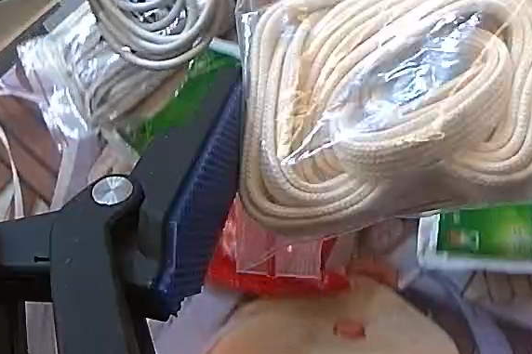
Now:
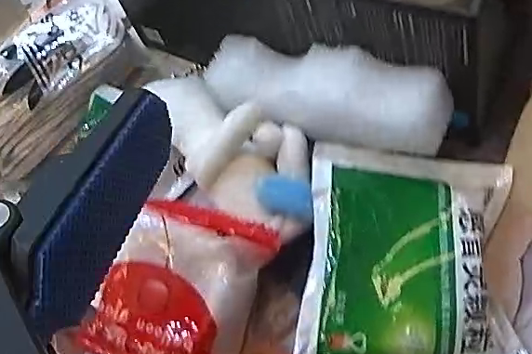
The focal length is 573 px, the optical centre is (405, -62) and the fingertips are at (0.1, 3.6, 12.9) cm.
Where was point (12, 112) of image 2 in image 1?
[105, 59]
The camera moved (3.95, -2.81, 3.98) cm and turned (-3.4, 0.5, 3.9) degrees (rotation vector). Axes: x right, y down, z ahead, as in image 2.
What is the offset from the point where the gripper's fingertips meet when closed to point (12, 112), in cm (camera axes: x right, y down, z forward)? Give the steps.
Match in image 1: (105, 59)
Lens distortion: too large to triangulate
Estimated depth: about 20.6 cm
Right of the camera: about -17.9 cm
Down from the camera: about 8.0 cm
Offset = (right, down, depth) - fingertips = (-17.9, 8.0, 20.6) - (0.1, 3.6, 12.9) = (-18.0, 4.4, 7.7) cm
Between the fingers? no
